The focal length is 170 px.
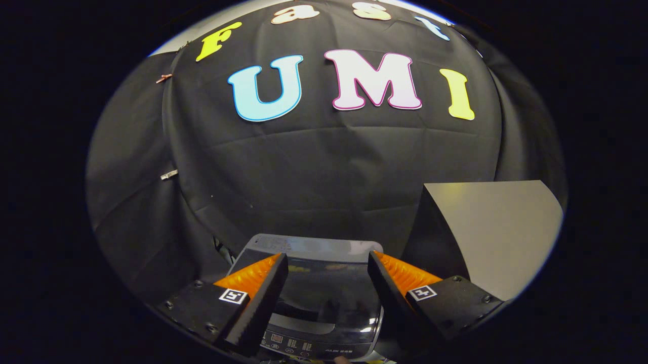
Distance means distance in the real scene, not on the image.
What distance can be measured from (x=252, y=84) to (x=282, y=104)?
178mm

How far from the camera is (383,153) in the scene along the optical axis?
588mm

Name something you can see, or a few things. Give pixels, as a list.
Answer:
- washing machine (324, 298)

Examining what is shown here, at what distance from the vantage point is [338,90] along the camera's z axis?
1.612 ft

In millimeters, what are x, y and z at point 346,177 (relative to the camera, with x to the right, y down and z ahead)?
(68, -50, 644)

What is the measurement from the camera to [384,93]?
481 mm

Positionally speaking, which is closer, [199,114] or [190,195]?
[199,114]

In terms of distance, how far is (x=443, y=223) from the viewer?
14.4 centimetres

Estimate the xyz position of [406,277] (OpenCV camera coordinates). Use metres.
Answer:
(0.054, 0.071, 0.090)

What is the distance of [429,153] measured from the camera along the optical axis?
56.8 cm

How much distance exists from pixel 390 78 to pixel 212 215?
114.3 centimetres

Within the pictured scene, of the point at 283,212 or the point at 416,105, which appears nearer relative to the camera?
the point at 416,105

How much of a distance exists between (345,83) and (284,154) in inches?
15.29

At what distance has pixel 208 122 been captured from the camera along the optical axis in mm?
541

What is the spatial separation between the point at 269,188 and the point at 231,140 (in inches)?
11.59

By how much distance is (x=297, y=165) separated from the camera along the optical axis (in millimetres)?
633

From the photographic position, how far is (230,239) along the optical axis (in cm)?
86.1

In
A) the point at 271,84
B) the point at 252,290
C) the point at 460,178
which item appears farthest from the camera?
the point at 460,178
